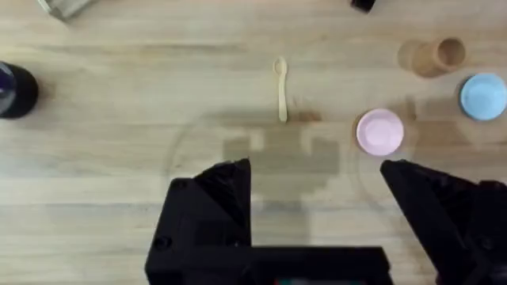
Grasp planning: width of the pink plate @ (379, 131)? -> Best guess: 80 mm.
